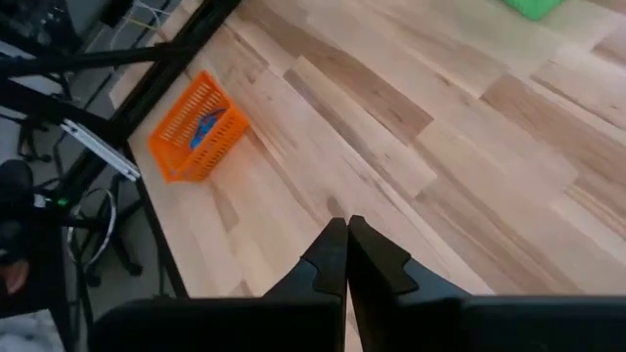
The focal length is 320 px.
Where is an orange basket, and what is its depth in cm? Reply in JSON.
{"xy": [186, 162], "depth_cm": 46.1}
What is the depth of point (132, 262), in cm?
182.3
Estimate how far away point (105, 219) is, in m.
1.919
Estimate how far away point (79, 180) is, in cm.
66.7
